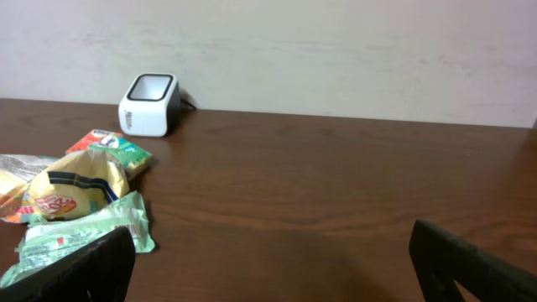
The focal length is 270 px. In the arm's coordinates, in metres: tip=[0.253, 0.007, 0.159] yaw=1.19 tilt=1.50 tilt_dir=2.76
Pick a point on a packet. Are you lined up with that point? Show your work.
Packet: pixel (53, 239)
Where the gripper would land if it went straight down: below the picture
Offset right in the picture ≈ -0.207 m
Offset up in the picture ≈ 0.122 m
Picture right, in the arm's axes = (cos(yaw), sin(yaw)) = (cos(1.19), sin(1.19)) = (0.372, 0.928)
Picture up, in the arm's axes = (-sin(yaw), cos(yaw)) = (-0.928, 0.372)
Move = offset right × picture right + offset up × picture up = -0.207 × (0.372, 0.928) + 0.122 × (-0.928, 0.372) = (-0.190, -0.147) m
Goal = tip + move = (0.253, 0.007) + (-0.190, -0.147) = (0.063, -0.140) m
Distance to move = √((-0.190)² + (-0.147)²) = 0.240 m
Lined up (within 0.02 m)? 0.240 ≥ 0.02, so no
